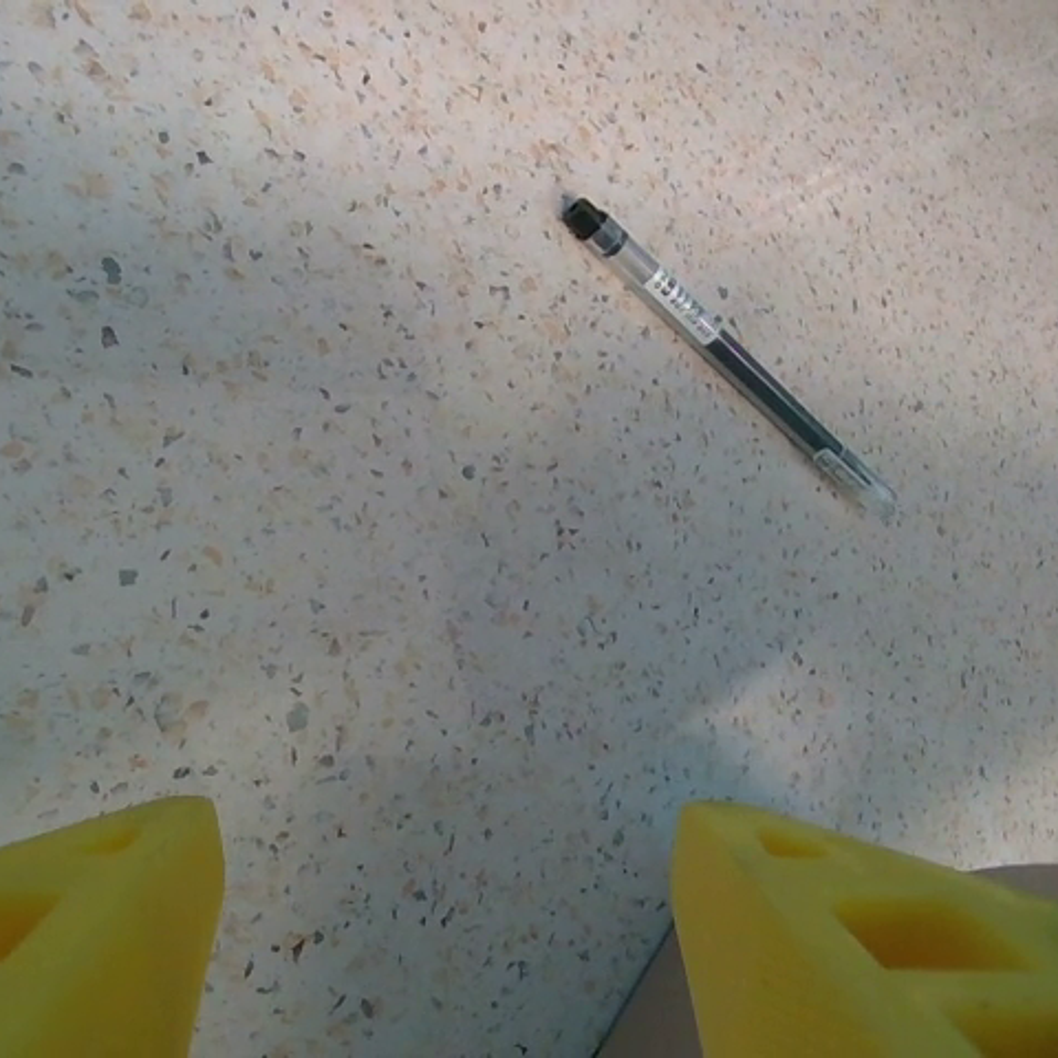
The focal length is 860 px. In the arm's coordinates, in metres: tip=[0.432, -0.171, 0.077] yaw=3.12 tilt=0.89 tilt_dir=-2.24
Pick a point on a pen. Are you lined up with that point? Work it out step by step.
Pen: at (662, 292)
Going straight down, the gripper lands at: (222, 790)
Error right in the image ≈ 0.106 m
Error up in the image ≈ 0.117 m
Image right, in the arm's axes = (cos(yaw), sin(yaw)) = (cos(3.12), sin(3.12)) = (-1.000, 0.022)
Image up, in the arm's axes = (-sin(yaw), cos(yaw)) = (-0.022, -1.000)
Move = error right · image right + error up · image up = 0.106 · (-1.000, 0.022) + 0.117 · (-0.022, -1.000) = (-0.109, -0.115) m
Goal = tip + move = (0.432, -0.171) + (-0.109, -0.115) = (0.323, -0.286) m
Distance to move = √((-0.109)² + (-0.115)²) = 0.158 m
Lined up (within 0.02 m)? 0.158 ≥ 0.02, so no
